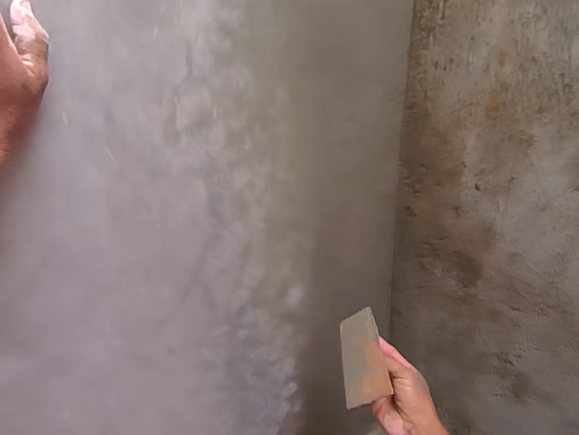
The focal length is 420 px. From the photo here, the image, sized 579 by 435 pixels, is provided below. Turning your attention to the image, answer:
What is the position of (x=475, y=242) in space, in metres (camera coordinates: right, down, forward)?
(0.269, 0.037, 0.604)

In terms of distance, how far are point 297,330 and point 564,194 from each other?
42.2 cm

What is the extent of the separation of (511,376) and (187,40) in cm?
65.8

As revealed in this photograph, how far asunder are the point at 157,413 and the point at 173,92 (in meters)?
0.432

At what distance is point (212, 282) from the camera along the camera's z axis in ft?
1.767

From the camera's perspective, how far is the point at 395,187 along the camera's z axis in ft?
2.191

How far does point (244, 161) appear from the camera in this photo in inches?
19.61

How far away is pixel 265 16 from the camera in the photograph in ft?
1.431

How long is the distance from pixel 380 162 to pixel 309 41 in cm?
22.3

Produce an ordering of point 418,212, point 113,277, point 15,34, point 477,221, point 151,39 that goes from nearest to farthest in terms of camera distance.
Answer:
1. point 15,34
2. point 151,39
3. point 113,277
4. point 477,221
5. point 418,212

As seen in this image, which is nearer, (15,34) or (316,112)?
(15,34)

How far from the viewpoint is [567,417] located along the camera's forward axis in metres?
0.601

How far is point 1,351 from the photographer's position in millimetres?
419

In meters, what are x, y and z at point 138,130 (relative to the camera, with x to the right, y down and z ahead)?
(-0.148, -0.085, 0.409)

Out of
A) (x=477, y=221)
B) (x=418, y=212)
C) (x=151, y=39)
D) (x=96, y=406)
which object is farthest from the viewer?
(x=418, y=212)

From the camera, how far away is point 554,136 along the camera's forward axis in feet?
1.560

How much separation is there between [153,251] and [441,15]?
45.1 centimetres

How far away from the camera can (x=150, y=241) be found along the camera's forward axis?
0.470m

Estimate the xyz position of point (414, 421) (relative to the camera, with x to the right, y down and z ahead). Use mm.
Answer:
(148, 240, 492)

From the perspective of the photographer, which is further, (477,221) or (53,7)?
(477,221)

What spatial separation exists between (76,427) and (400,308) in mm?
545

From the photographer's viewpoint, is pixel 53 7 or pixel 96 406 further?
pixel 96 406

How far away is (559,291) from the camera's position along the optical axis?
1.772ft
